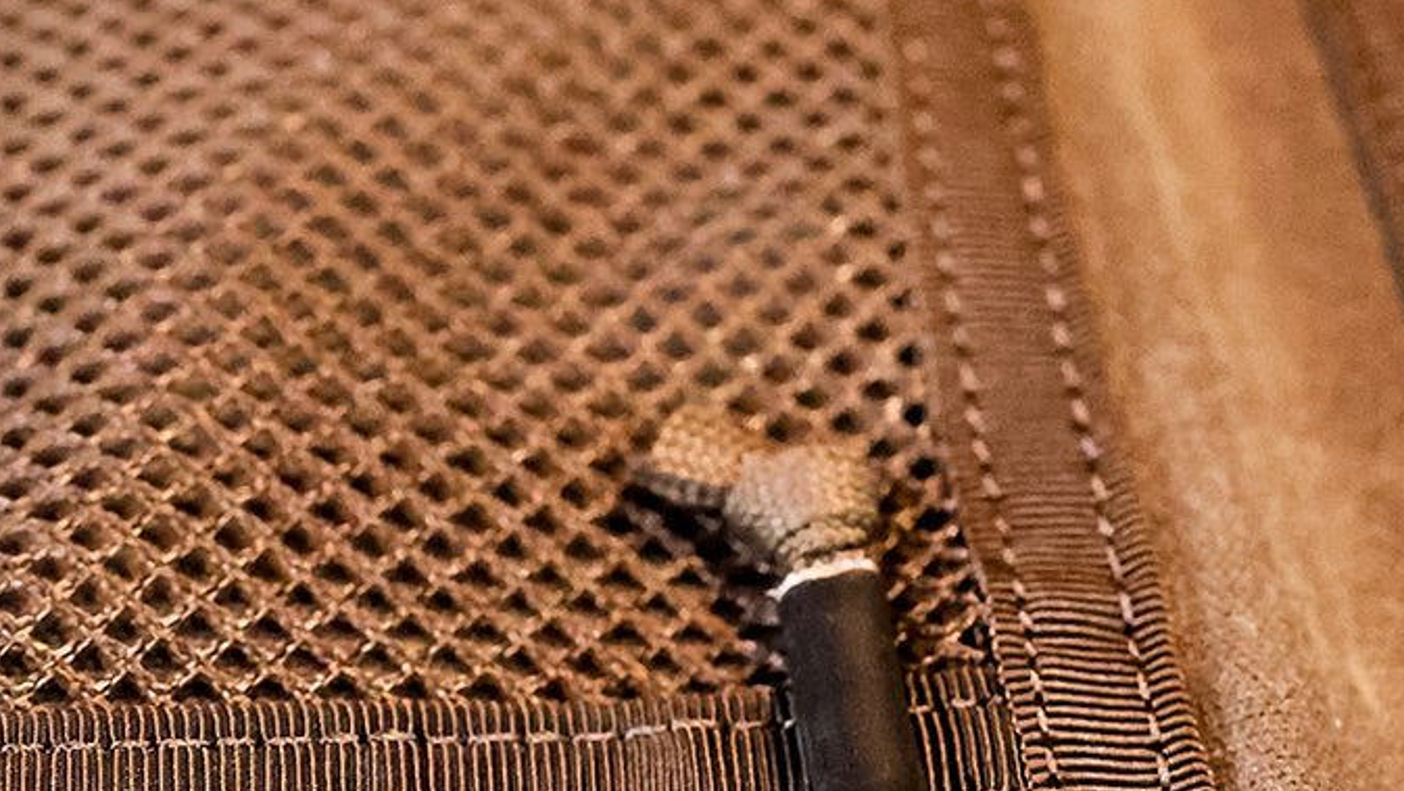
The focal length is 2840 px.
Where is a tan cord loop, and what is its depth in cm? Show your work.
Pixel: (766, 487)
Edge pixels: (656, 443), (875, 529)
Apparent size = √((875 - 656)² + (529 - 443)²) = 235 px
True size ≈ 1.3 cm
Distance from the camera = focal length · true size / apparent size = 2840 · 1.3 / 235 = 15.7 cm
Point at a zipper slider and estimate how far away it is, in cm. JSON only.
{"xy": [845, 748], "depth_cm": 15.0}
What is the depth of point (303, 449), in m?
0.16
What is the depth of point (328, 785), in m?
0.15
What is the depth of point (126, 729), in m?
0.15
